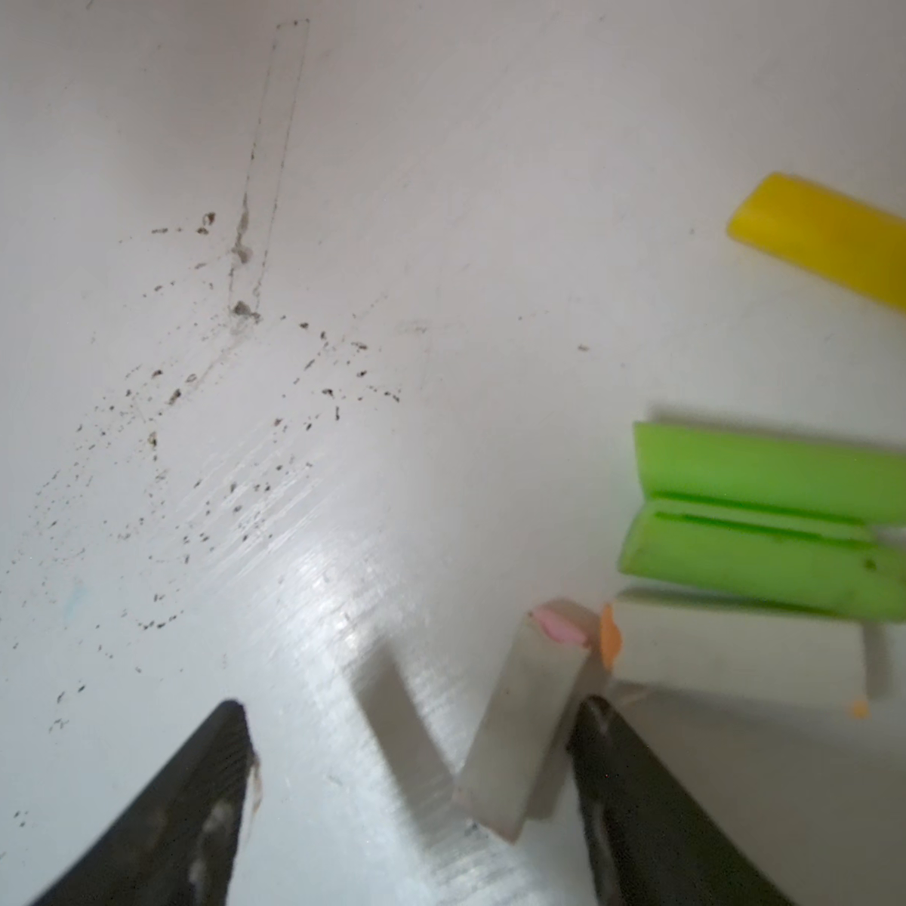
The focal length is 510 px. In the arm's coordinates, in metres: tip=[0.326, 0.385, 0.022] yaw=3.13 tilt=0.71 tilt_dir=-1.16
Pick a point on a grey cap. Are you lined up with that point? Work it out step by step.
Grey cap: pixel (522, 722)
Where the gripper would land, going straight down: (432, 700)
Offset right in the image ≈ 0.019 m
Offset up in the image ≈ -0.001 m
Image right, in the arm's axes = (cos(yaw), sin(yaw)) = (cos(3.13), sin(3.13)) = (-1.000, 0.012)
Image up, in the arm's axes = (-sin(yaw), cos(yaw)) = (-0.012, -1.000)
Move = offset right · image right + offset up · image up = 0.019 · (-1.000, 0.012) + (-0.001) · (-0.012, -1.000) = (-0.019, 0.001) m
New position = tip + move = (0.326, 0.385) + (-0.019, 0.001) = (0.307, 0.386) m
Length of the move = √((-0.019)² + 0.001²) = 0.019 m
Lined up (within 0.02 m)? 0.019 < 0.02, so yes
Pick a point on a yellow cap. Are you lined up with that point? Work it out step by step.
Yellow cap: pixel (882, 255)
Where the gripper would land, going straight down: (432, 700)
Offset right in the image ≈ 0.082 m
Offset up in the image ≈ 0.075 m
Image right, in the arm's axes = (cos(yaw), sin(yaw)) = (cos(3.13), sin(3.13)) = (-1.000, 0.012)
Image up, in the arm's axes = (-sin(yaw), cos(yaw)) = (-0.012, -1.000)
Move = offset right · image right + offset up · image up = 0.082 · (-1.000, 0.012) + 0.075 · (-0.012, -1.000) = (-0.083, -0.074) m
New position = tip + move = (0.326, 0.385) + (-0.083, -0.074) = (0.243, 0.311) m
Length of the move = √((-0.083)² + (-0.074)²) = 0.111 m
Lined up (within 0.02 m)? 0.111 ≥ 0.02, so no
